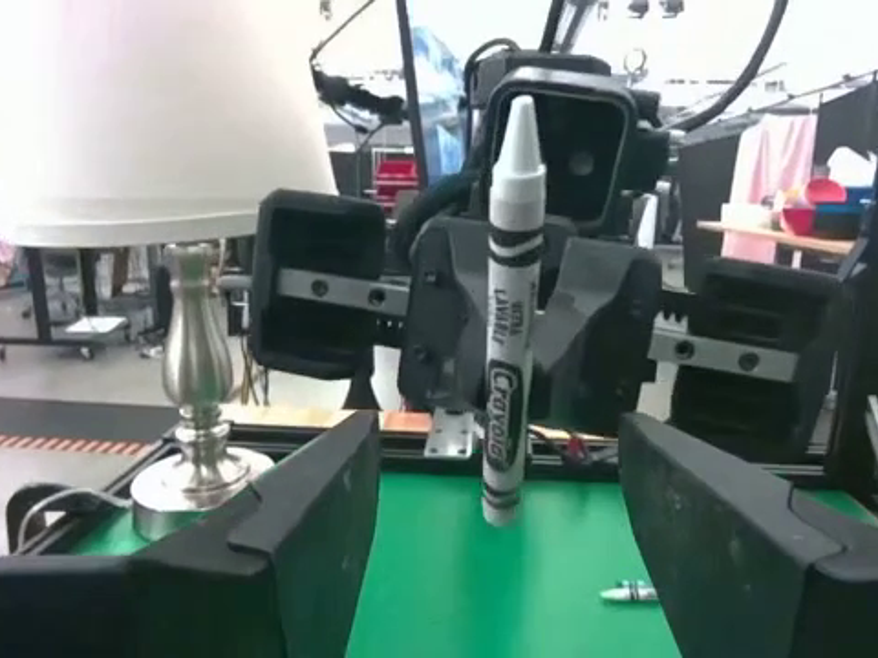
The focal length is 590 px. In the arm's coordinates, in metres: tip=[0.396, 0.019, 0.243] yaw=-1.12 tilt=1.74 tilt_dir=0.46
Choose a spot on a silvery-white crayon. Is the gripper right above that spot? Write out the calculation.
Silvery-white crayon: pixel (505, 311)
Where the gripper would land: (502, 437)
Offset right in the image ≈ 0.000 m
Offset up in the image ≈ 0.007 m
Image right, in the arm's axes = (cos(yaw), sin(yaw)) = (cos(-1.12), sin(-1.12)) = (0.436, -0.900)
Image up, in the arm's axes = (-sin(yaw), cos(yaw)) = (0.900, 0.436)
Move = offset right · image right + offset up · image up = 0.000 · (0.436, -0.900) + 0.007 · (0.900, 0.436) = (0.006, 0.003) m
Goal = tip + move = (0.396, 0.019) + (0.006, 0.003) = (0.402, 0.022) m
Distance to move = √(0.006² + 0.003²) = 0.007 m
Lined up (within 0.02 m)? 0.007 < 0.02, so yes
